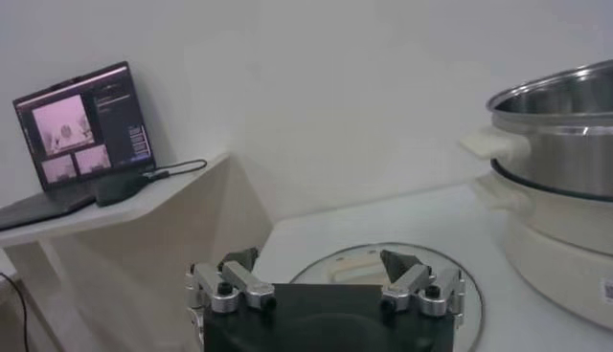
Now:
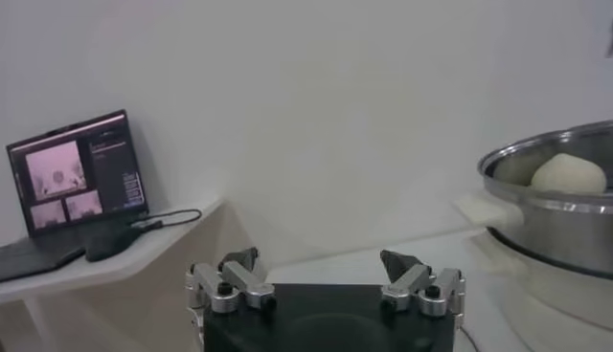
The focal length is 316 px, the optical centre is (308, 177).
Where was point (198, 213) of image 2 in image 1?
[204, 163]
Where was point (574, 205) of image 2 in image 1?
[586, 128]
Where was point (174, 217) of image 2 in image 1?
[181, 167]
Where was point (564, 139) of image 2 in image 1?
[582, 77]
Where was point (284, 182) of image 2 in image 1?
[290, 134]
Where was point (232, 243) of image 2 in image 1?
[238, 196]
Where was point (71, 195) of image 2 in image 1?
[80, 150]
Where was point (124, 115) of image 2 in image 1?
[126, 67]
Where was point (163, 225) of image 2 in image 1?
[169, 174]
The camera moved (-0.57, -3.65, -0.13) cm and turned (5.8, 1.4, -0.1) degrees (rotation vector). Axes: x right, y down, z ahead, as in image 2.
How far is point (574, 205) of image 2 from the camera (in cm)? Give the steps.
In image 1: (586, 128)
Lens distortion: small
Corrected for the turn = (586, 128) rotated by (-5.8, -1.4, 0.1) degrees = (570, 161)
Disparity in y = 161 - 205 = -44 px
Pixels from centre = 161 - 177 = -16 px
Depth = (focal length · move down - pixels from centre · move ahead) / disparity = (316 · (-3.65) - (-16) · (-0.13)) / (-44) = (-1153.4 - 2.08) / (-44) = -1155.48 / (-44) = 26.3 cm
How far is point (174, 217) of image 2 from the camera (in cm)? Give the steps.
In image 1: (181, 167)
Lens distortion: small
Corrected for the turn = (181, 167) rotated by (-5.8, -1.4, 0.1) degrees = (172, 199)
Disparity in y = 199 - 217 = -18 px
Pixels from centre = 199 - 177 = 22 px
Depth = (focal length · move down - pixels from centre · move ahead) / disparity = (316 · (-3.65) - 22 · (-0.13)) / (-18) = (-1153.4 - (-2.86)) / (-18) = -1150.54 / (-18) = 63.9 cm
